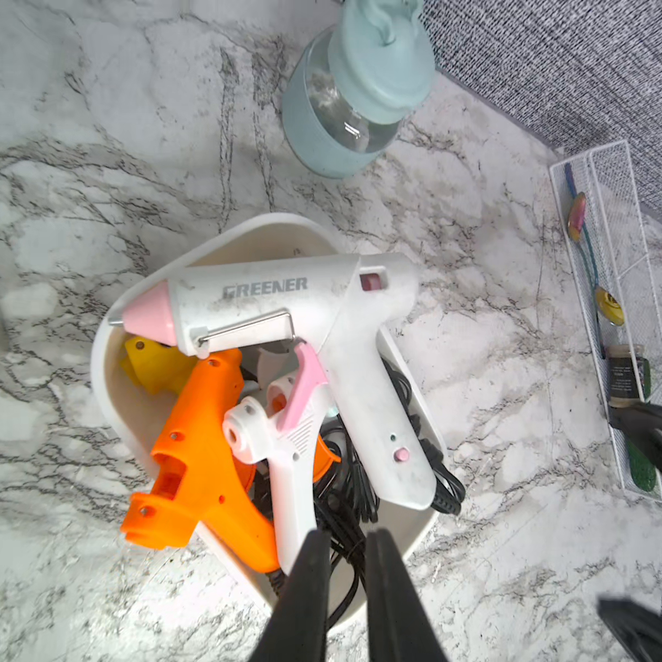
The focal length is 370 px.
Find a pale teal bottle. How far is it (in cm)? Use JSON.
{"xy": [361, 79], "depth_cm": 21.1}
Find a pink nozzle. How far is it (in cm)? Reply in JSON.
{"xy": [148, 313], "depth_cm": 17.3}
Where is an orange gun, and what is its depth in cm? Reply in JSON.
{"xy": [199, 492], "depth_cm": 18.0}
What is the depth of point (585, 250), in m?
0.474
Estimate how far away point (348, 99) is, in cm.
22.6
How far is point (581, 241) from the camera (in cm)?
46.9
